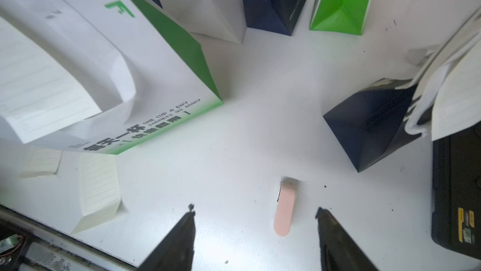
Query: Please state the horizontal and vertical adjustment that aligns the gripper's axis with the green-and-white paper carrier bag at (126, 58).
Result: left by 11.2 cm, up by 5.6 cm
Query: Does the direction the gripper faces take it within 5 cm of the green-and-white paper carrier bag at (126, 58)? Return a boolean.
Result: false
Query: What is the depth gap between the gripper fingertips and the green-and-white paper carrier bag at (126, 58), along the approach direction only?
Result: about 10.3 cm
